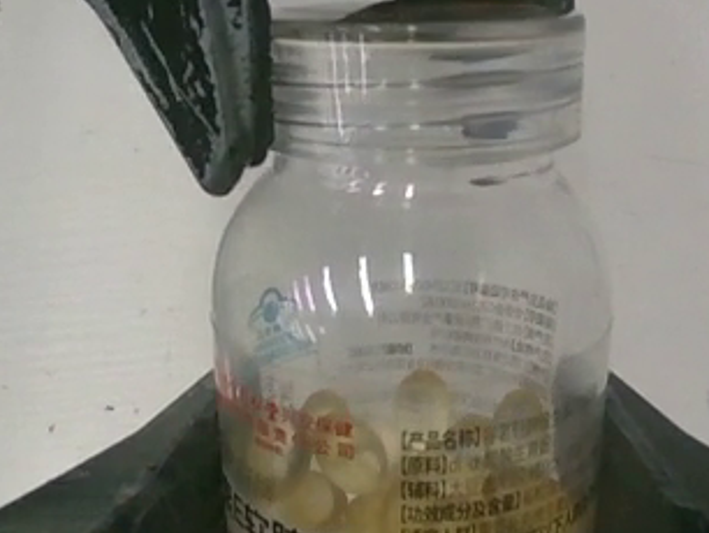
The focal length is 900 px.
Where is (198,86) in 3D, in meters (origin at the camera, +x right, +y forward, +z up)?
(-0.017, 0.100, 0.020)

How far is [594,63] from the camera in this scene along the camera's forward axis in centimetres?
35.9

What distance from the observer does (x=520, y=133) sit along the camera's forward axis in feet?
0.317

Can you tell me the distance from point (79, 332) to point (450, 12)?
25.3 centimetres

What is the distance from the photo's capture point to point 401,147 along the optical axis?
95mm

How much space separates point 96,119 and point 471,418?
0.296m

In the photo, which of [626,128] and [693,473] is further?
[626,128]

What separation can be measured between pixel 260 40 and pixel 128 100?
284mm

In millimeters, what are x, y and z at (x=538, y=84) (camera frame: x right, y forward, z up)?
(20, 96, 20)

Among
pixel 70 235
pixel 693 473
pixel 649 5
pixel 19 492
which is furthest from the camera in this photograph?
pixel 649 5

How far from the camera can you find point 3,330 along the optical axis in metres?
0.329

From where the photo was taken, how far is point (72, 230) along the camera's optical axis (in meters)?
0.343

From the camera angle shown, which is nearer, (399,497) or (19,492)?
(399,497)

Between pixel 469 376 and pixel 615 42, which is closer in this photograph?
pixel 469 376

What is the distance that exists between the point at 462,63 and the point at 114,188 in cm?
27.6

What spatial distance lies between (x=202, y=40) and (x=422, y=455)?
5.0 cm

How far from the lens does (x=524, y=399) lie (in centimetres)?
10.0

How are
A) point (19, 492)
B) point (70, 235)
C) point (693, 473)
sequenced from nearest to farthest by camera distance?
point (693, 473) < point (19, 492) < point (70, 235)

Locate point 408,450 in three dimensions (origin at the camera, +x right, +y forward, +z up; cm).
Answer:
(0.6, 9.8, -2.0)

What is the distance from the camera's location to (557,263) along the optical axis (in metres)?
0.101

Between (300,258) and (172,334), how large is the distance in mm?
234

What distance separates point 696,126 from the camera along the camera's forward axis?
0.346 meters

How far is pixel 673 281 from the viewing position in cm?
32.1
